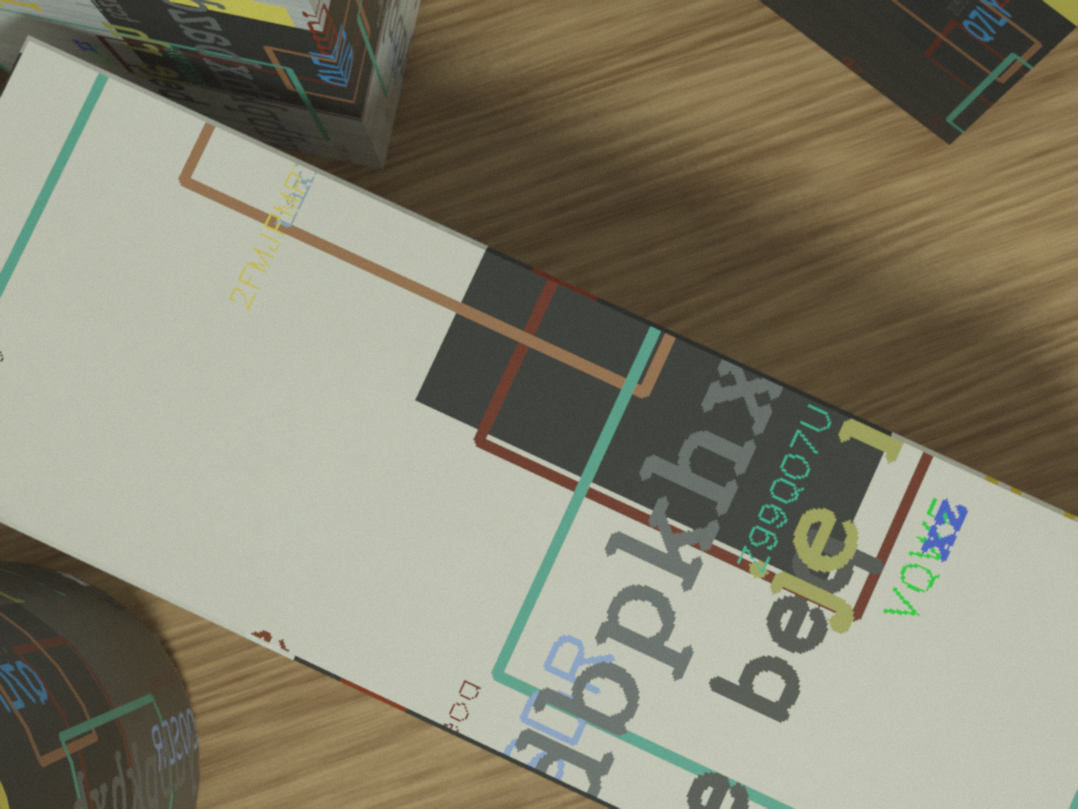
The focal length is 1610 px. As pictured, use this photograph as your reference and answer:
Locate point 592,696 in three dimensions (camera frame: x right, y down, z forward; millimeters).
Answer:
(7, 40, 222)

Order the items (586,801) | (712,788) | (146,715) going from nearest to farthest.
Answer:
(712,788) → (146,715) → (586,801)

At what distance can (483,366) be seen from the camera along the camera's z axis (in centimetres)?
22.5

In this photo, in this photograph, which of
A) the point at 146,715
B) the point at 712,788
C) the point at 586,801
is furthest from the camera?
the point at 586,801

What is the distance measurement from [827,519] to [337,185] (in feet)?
0.273

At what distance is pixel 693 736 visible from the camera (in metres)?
0.221

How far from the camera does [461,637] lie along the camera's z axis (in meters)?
0.222

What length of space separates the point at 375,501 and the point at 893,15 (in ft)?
0.388

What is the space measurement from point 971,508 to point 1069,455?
0.254ft

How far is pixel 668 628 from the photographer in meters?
0.222

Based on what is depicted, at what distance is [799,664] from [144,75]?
0.139 metres

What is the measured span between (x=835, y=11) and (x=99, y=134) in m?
0.127

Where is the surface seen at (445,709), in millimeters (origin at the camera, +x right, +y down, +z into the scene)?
(-13, 42, 222)

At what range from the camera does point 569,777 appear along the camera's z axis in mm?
221

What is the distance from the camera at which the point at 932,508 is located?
0.224 meters

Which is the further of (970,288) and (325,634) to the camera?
(970,288)

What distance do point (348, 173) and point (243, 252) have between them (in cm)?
7.3

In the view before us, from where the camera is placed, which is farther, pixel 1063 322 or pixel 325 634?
pixel 1063 322

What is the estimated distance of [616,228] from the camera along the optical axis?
0.967ft

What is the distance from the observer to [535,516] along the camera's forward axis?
0.733ft

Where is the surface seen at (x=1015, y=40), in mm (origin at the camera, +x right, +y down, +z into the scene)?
(71, -55, 241)

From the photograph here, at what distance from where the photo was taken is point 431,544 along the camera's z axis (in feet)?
0.732
